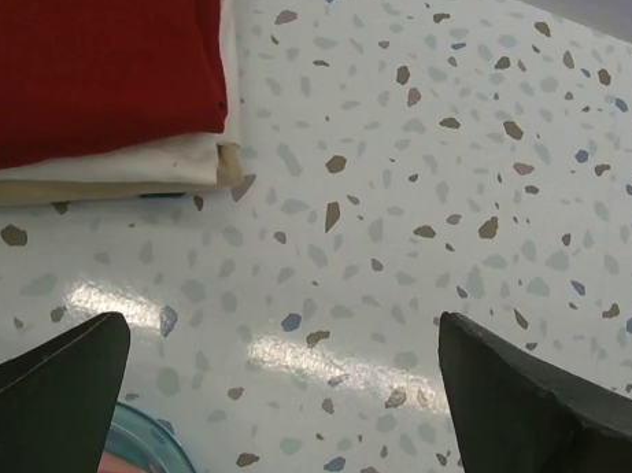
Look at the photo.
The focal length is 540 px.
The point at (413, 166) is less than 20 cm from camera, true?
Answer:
No
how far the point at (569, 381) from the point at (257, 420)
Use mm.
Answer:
~305 mm
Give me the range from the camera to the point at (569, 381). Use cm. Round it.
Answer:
It's roughly 10 cm from the lens.
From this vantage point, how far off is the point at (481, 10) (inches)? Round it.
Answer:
It's about 21 in away.
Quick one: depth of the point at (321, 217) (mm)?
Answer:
Maybe 425 mm.
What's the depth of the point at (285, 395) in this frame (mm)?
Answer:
Depth: 379 mm.
